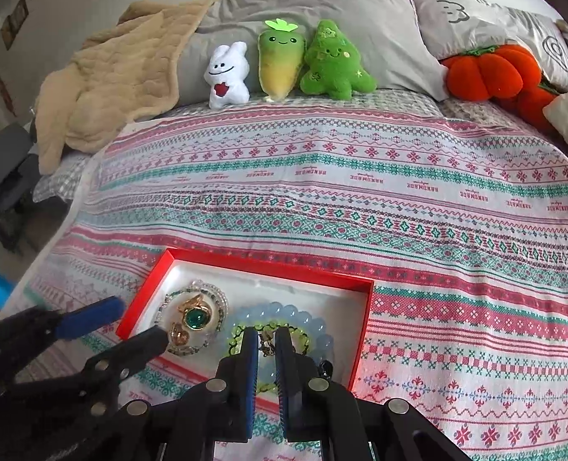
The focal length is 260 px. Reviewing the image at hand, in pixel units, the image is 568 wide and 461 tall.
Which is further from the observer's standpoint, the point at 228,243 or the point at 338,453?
the point at 228,243

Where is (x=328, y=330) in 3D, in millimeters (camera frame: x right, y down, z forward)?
(29, 63, 154)

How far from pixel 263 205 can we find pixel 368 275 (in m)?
0.133

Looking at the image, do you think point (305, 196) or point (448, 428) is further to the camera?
point (305, 196)

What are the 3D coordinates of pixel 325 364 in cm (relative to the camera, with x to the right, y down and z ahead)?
(2.5, 7.7, 13.4)

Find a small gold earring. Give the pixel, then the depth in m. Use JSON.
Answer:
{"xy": [266, 343], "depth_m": 0.152}

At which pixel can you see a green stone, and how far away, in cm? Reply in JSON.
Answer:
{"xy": [194, 318], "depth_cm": 17.1}

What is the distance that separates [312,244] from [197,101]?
651 mm

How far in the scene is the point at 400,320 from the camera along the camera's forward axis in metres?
0.183

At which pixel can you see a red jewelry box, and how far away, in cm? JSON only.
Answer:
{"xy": [266, 266], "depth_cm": 18.6}

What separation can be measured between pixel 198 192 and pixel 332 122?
21.7 cm

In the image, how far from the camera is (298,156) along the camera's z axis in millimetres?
342

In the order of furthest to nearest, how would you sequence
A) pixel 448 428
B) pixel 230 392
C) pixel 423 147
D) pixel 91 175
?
pixel 91 175 → pixel 423 147 → pixel 448 428 → pixel 230 392

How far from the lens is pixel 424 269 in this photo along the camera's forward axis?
20.2 centimetres

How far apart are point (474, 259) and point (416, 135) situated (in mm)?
198

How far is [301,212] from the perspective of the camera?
0.267m

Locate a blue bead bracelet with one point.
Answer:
(296, 312)

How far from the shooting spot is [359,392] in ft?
0.500

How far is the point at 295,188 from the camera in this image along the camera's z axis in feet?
1.018

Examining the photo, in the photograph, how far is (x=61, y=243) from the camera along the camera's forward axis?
1.154 ft

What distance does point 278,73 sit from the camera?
19.87 inches
